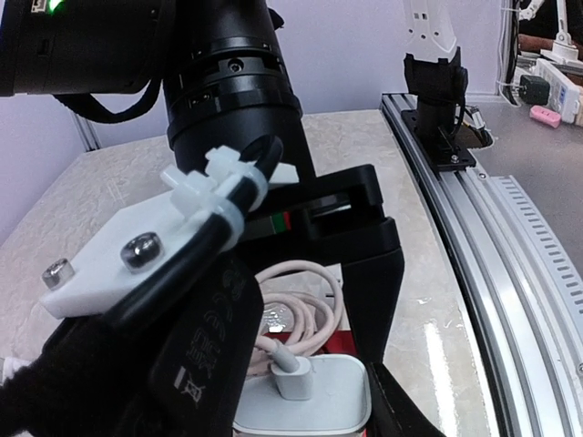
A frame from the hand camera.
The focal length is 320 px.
farther-by pixel column 414, row 50 vs pixel column 220, row 97 ... 26.5 centimetres
distant one of pixel column 529, row 179, pixel column 501, row 232 ... Pixel column 529, row 179
closer: pixel column 435, row 146 or pixel column 330, row 385 ... Pixel column 330, row 385
pixel column 444, row 27 camera distance ... 33.0 centimetres
